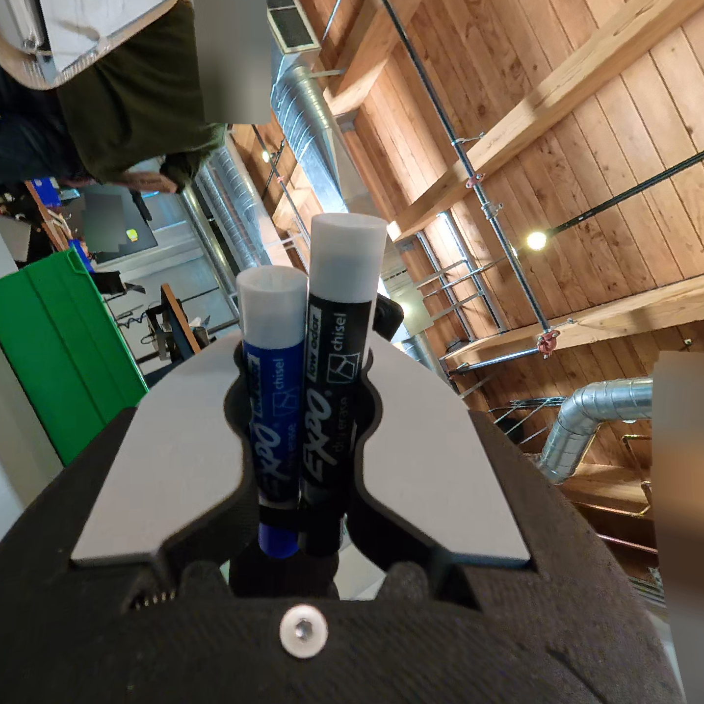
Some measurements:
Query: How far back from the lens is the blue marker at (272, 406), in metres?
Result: 0.110 metres
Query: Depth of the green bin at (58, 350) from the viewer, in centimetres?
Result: 37.3 centimetres
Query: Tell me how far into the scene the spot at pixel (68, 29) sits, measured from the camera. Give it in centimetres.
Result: 31.1 centimetres
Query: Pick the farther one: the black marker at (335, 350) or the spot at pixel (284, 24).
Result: the spot at pixel (284, 24)
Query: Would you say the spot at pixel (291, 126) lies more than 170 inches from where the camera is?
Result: nope
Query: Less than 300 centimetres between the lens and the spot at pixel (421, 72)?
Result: yep
